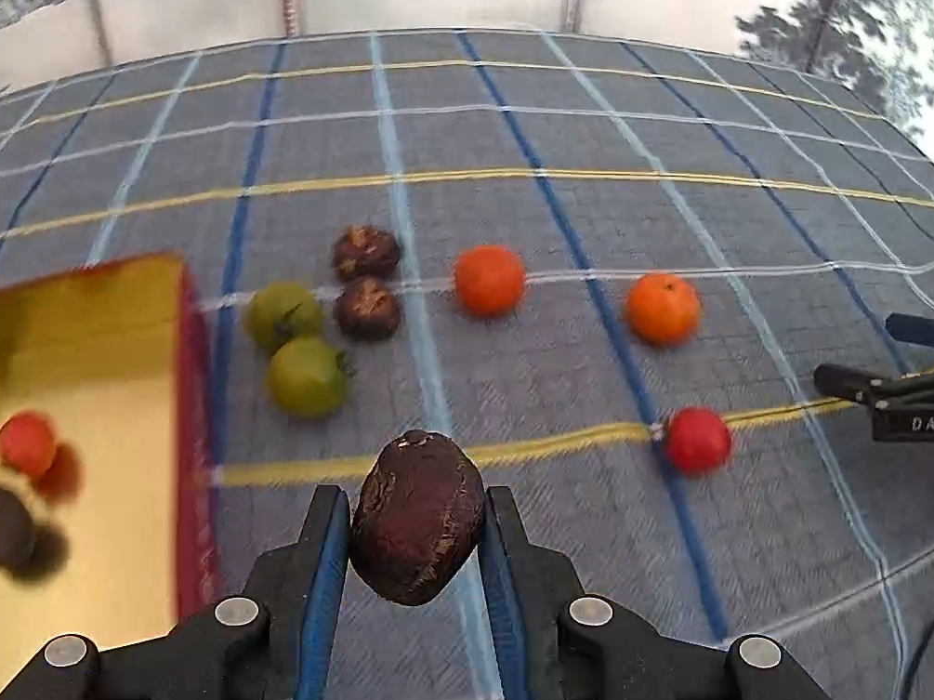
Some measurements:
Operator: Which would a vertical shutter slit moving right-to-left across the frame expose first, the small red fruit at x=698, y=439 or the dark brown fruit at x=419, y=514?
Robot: the small red fruit
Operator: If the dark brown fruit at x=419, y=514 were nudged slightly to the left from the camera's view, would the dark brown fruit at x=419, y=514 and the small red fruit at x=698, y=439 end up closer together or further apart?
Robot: further apart
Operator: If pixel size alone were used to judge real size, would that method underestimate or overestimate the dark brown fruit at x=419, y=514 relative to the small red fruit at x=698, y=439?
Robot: overestimate
